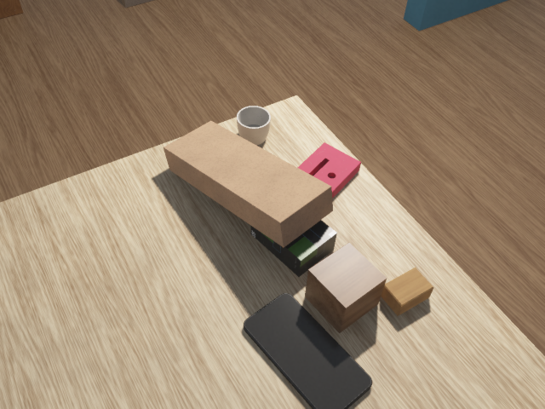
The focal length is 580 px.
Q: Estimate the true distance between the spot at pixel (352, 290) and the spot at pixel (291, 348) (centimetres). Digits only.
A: 9.5
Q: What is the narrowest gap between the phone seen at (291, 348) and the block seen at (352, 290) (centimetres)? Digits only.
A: 1.2
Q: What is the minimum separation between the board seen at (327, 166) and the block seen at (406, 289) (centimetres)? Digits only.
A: 15.2
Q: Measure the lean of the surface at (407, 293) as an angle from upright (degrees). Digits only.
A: 90
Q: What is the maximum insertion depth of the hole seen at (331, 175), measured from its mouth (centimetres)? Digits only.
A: 0.8
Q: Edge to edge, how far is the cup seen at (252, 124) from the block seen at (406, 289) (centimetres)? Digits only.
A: 29.3
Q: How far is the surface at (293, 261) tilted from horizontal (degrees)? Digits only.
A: 89
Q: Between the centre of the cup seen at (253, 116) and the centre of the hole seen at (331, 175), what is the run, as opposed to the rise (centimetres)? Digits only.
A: 14.5
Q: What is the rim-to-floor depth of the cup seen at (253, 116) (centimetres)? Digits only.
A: 3.2
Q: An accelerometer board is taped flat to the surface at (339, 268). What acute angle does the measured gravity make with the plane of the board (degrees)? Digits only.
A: 90
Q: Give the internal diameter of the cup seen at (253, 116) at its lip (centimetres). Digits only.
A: 4.6
